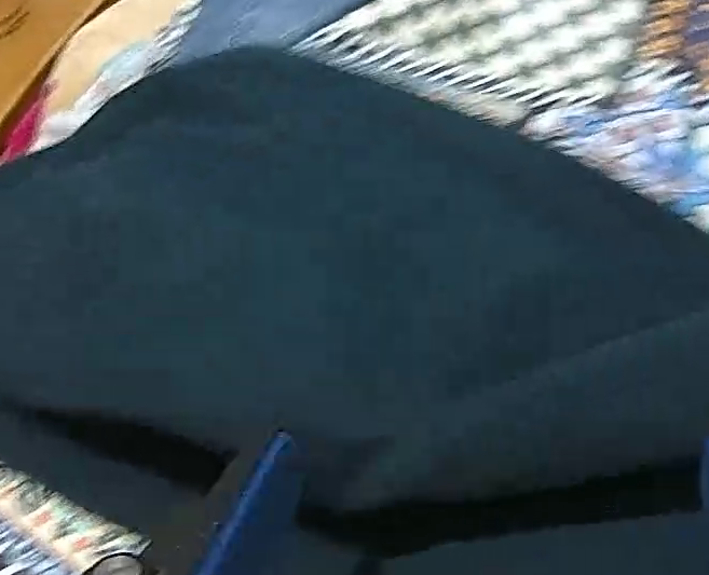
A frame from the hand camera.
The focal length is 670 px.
1. So how far away from us is pixel (332, 131) in this picture (millimeters)? Tell me briefly.
Pixel (332, 131) sits 273 mm from the camera.
2. Can you tell how far pixel (133, 46) is from the camera (millimeters)? Tell me briefly.
Along the camera's viewing axis, pixel (133, 46) is 567 mm out.
3. What distance is there between pixel (473, 65) and pixel (301, 196) (millimeters)? Tell me briefly.
From pixel (473, 65) to pixel (301, 196) it is 169 mm.
4. Which one is closer up, pixel (473, 65) or pixel (136, 43)? Tell me briefly.
Of the two, pixel (473, 65) and pixel (136, 43), the one nearest the camera is pixel (473, 65).
5. By how much does the camera's distance to pixel (137, 127) exceed its distance to pixel (301, 196) (millimeters)? Tell me briefly.
The additional distance from the camera to pixel (137, 127), beyond pixel (301, 196), is 72 mm.
6. camera to pixel (11, 86) distance pls
In millimeters, please. Tell me briefly.
The depth of pixel (11, 86) is 640 mm.
